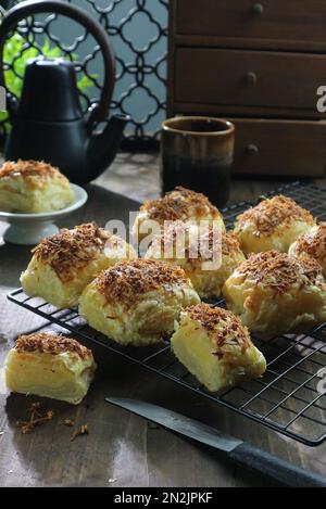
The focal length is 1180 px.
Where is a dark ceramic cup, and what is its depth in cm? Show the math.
Pixel: (198, 155)
Endpoints: (180, 116), (220, 206)
Size in pixels = √((220 - 180)² + (206 - 116)²) = 98 px
Real size ≈ 9.6 cm
Distance = focal length · real size / size in pixels = 1180 · 9.6 / 98 = 115.6 cm
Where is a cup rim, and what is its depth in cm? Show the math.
Pixel: (198, 132)
Endpoints: (161, 124), (234, 127)
Size in pixels = √((234 - 161)² + (127 - 124)²) = 73 px
Real size ≈ 7.2 cm
Distance = focal length · real size / size in pixels = 1180 · 7.2 / 73 = 116.4 cm
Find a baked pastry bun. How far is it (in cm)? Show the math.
Pixel: (137, 301)
Endpoints: (79, 313), (193, 290)
Size in pixels = √((193 - 79)² + (313 - 290)²) = 116 px
Real size ≈ 8.7 cm
Distance = focal length · real size / size in pixels = 1180 · 8.7 / 116 = 88.5 cm
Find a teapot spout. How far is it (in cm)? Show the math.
Pixel: (104, 145)
Endpoints: (88, 179), (122, 115)
Size in pixels = √((122 - 88)² + (179 - 115)²) = 72 px
Real size ≈ 7.3 cm
Distance = focal length · real size / size in pixels = 1180 · 7.3 / 72 = 119.6 cm
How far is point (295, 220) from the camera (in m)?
1.021
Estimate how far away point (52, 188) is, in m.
1.071
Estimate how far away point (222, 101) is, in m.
1.239
